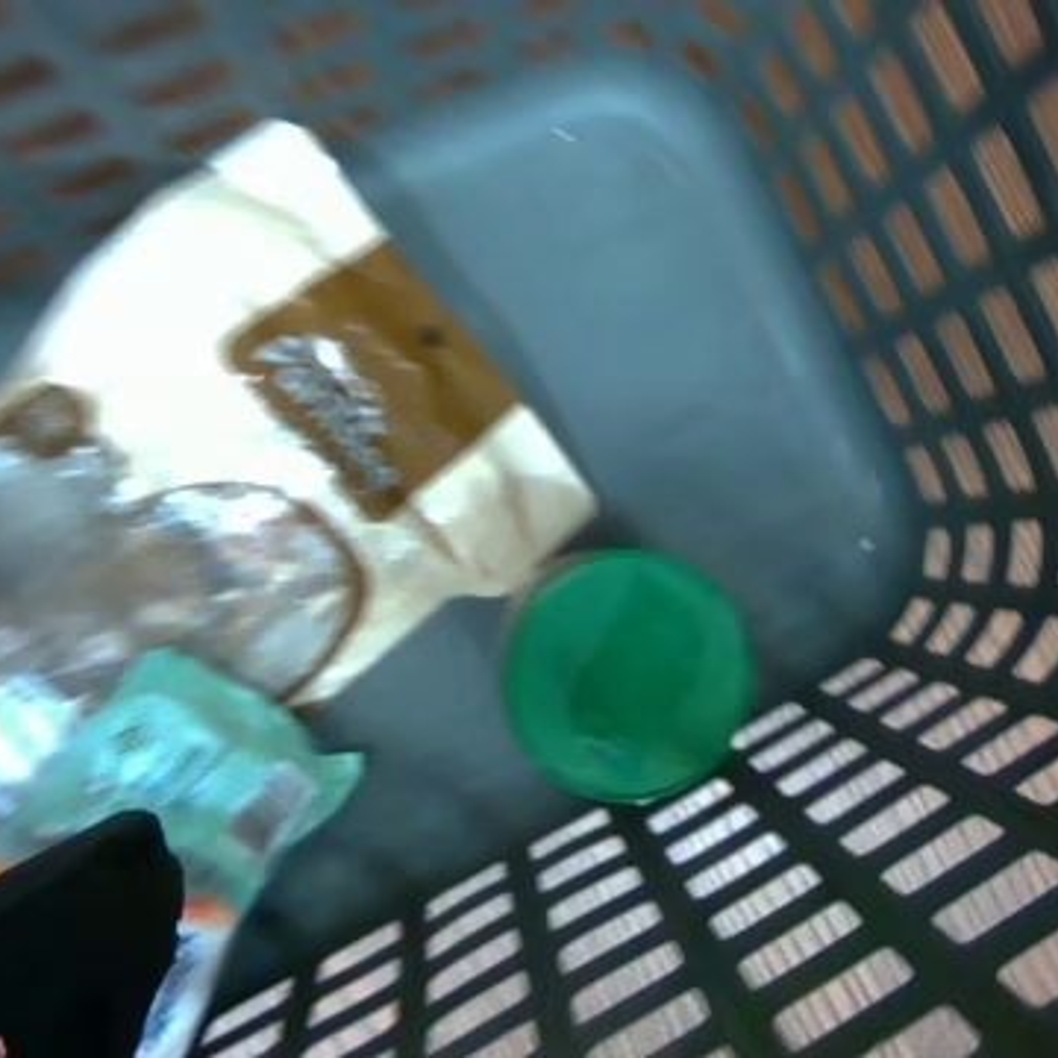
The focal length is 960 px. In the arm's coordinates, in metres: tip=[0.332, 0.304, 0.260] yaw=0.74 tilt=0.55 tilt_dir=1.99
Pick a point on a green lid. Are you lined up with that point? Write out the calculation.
Green lid: at (630, 686)
Going straight down, the gripper lands at: (527, 697)
Gap right in the picture ≈ 0.026 m
Gap up in the picture ≈ 0.003 m
Picture right, in the arm's axes = (cos(yaw), sin(yaw)) = (cos(0.74), sin(0.74)) = (0.738, 0.674)
Picture up, in the arm's axes = (-sin(yaw), cos(yaw)) = (-0.674, 0.738)
Move = gap right * picture right + gap up * picture up = 0.026 * (0.738, 0.674) + 0.003 * (-0.674, 0.738) = (0.017, 0.020) m
New position = tip + move = (0.332, 0.304) + (0.017, 0.020) = (0.349, 0.324) m
Length of the move = sqrt(0.017^2 + 0.020^2) = 0.026 m
Lined up (within 0.02 m)? 0.026 >= 0.02, so no
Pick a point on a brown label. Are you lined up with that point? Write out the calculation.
Brown label: at (357, 357)
Going straight down, the gripper lands at: (527, 697)
Gap right in the picture ≈ -0.051 m
Gap up in the picture ≈ 0.099 m
Picture right, in the arm's axes = (cos(yaw), sin(yaw)) = (cos(0.74), sin(0.74)) = (0.738, 0.674)
Picture up, in the arm's axes = (-sin(yaw), cos(yaw)) = (-0.674, 0.738)
Move = gap right * picture right + gap up * picture up = -0.051 * (0.738, 0.674) + 0.099 * (-0.674, 0.738) = (-0.104, 0.039) m
New position = tip + move = (0.332, 0.304) + (-0.104, 0.039) = (0.228, 0.343) m
Length of the move = sqrt((-0.104)^2 + 0.039^2) = 0.111 m
Lined up (within 0.02 m)? 0.111 >= 0.02, so no
